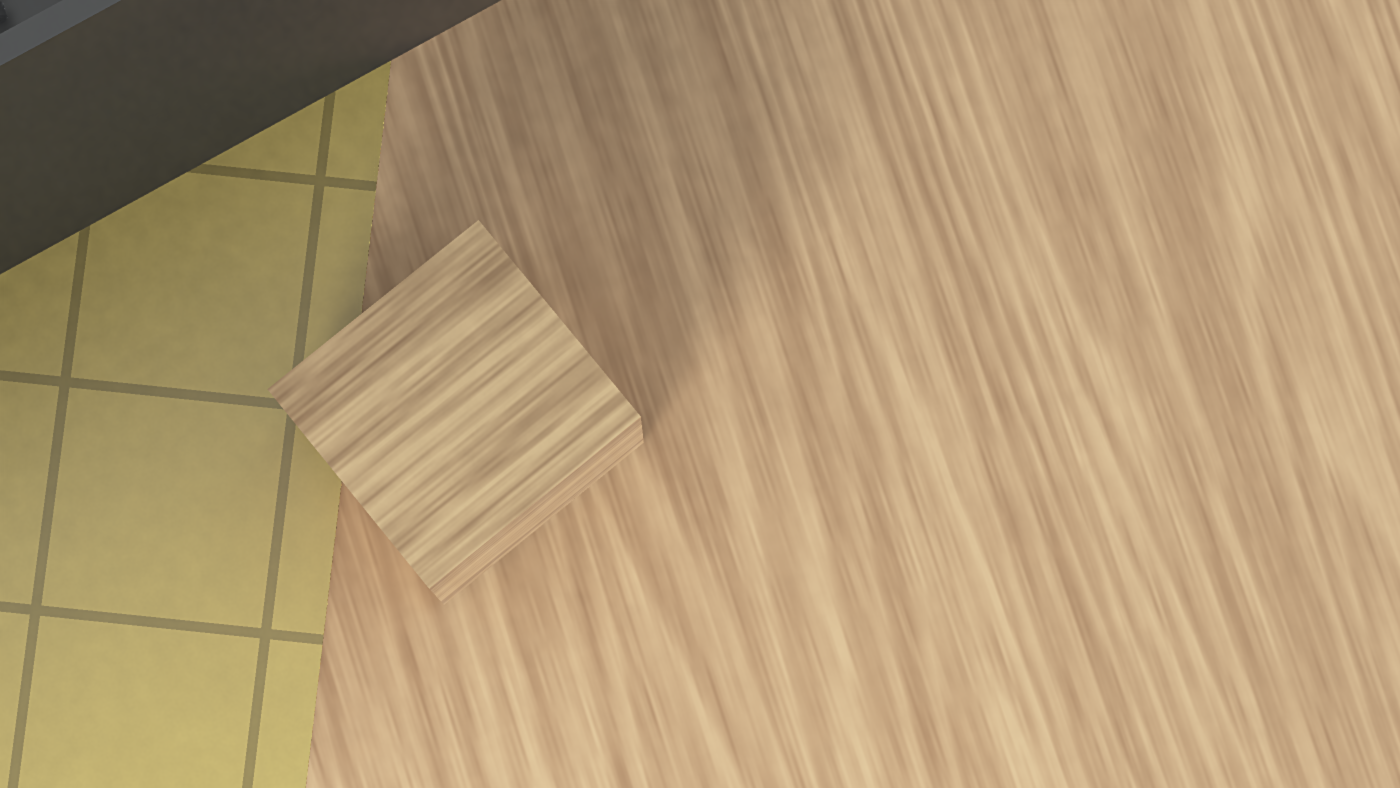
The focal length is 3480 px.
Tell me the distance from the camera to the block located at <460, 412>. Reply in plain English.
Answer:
It's 25 inches away.
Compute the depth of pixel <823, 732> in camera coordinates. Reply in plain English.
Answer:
That's 26 inches.
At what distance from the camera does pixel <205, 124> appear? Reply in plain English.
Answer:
Roughly 26 inches from the viewpoint.
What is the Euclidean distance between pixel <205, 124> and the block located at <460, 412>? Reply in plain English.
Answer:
Best guess: 3 inches.
